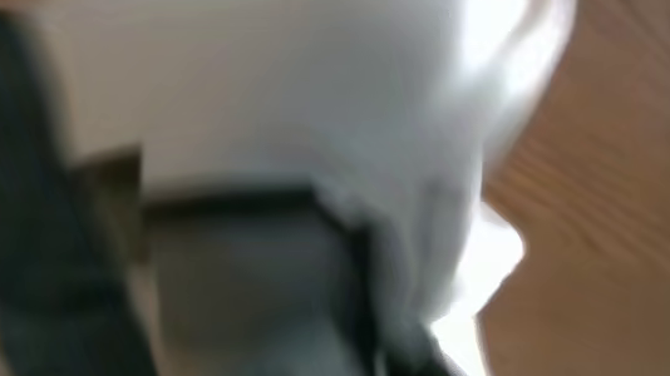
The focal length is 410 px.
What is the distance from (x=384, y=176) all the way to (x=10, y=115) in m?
0.232

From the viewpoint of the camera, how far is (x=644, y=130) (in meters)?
0.411

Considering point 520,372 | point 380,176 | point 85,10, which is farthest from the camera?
point 520,372

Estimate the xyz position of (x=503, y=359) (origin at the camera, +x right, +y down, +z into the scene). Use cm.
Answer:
(14.3, 14.5, 35.2)

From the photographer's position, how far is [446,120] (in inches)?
12.68

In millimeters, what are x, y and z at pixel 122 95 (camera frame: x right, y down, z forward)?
(-126, -55, 234)

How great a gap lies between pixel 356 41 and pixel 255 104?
0.289ft

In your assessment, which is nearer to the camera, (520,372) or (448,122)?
(448,122)

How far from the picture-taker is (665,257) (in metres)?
0.427

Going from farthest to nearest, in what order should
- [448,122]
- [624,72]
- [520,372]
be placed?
[624,72] > [520,372] > [448,122]

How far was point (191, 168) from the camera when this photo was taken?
0.805 feet

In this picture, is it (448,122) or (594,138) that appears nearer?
(448,122)

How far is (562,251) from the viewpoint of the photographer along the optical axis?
14.70 inches

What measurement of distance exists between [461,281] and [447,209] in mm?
59

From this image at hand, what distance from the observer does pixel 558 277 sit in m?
0.373

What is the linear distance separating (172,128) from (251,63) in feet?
0.218

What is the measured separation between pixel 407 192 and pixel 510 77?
0.451ft

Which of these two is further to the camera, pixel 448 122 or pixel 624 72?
pixel 624 72

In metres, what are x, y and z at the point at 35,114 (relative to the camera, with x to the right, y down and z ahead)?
(-0.165, -0.041, 0.214)

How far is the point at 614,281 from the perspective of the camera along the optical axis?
0.400m

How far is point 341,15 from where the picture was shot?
28.6 cm

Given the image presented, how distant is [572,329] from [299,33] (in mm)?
352

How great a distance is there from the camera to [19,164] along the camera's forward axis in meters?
0.212
